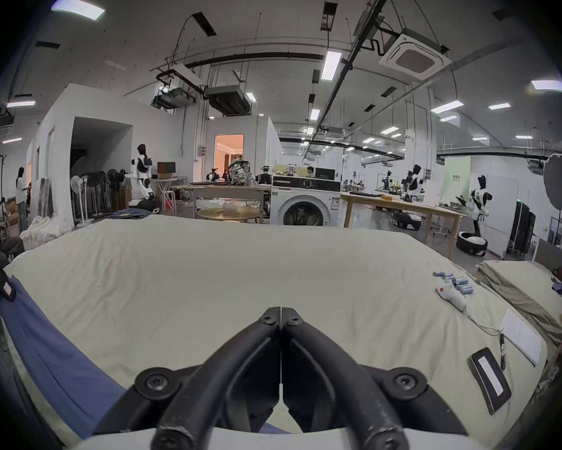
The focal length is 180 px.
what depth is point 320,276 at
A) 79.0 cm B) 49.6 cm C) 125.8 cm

B

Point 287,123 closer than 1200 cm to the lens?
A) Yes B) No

A

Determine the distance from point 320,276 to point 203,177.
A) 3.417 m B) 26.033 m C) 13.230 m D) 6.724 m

D

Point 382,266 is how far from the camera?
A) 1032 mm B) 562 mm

B

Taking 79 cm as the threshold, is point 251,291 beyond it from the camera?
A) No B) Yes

A

